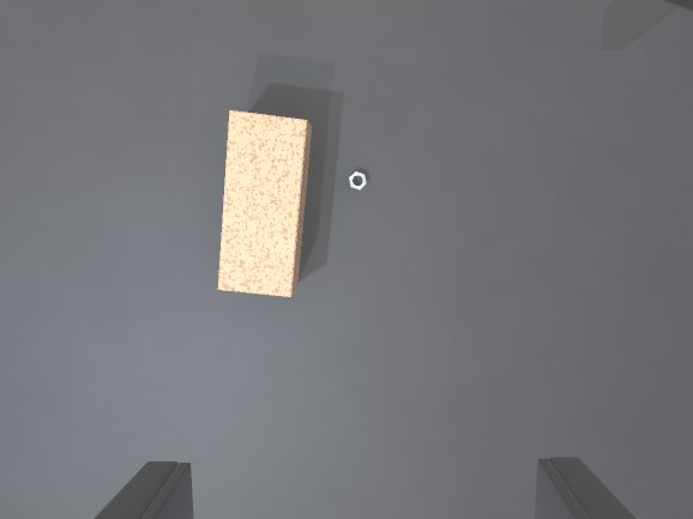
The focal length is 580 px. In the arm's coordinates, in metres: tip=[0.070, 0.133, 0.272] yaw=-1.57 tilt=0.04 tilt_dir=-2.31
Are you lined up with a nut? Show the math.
Nut: pixel (363, 181)
Going straight down, the gripper lands at: (352, 261)
Gap right in the image ≈ 0.007 m
Gap up in the image ≈ 0.049 m
Image right, in the arm's axes = (cos(yaw), sin(yaw)) = (cos(-1.57), sin(-1.57)) = (0.001, -1.000)
Image up, in the arm's axes = (-sin(yaw), cos(yaw)) = (1.000, 0.001)
Move = gap right · image right + gap up · image up = 0.007 · (0.001, -1.000) + 0.049 · (1.000, 0.001) = (0.049, -0.007) m
Target = tip + move = (0.070, 0.133) + (0.049, -0.007) = (0.119, 0.126) m
Length of the move = √(0.049² + (-0.007)²) = 0.049 m
Lined up (within 0.02 m)? 0.049 ≥ 0.02, so no
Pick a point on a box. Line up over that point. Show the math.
Box: pixel (264, 203)
Going straight down, the gripper lands at: (352, 261)
Gap right in the image ≈ -0.047 m
Gap up in the image ≈ 0.039 m
Image right, in the arm's axes = (cos(yaw), sin(yaw)) = (cos(-1.57), sin(-1.57)) = (0.001, -1.000)
Image up, in the arm's axes = (-sin(yaw), cos(yaw)) = (1.000, 0.001)
Move = gap right · image right + gap up · image up = -0.047 · (0.001, -1.000) + 0.039 · (1.000, 0.001) = (0.039, 0.047) m
Target = tip + move = (0.070, 0.133) + (0.039, 0.047) = (0.109, 0.180) m
Length of the move = √(0.039² + 0.047²) = 0.061 m
Already lined up (within 0.02 m)? 0.061 ≥ 0.02, so no
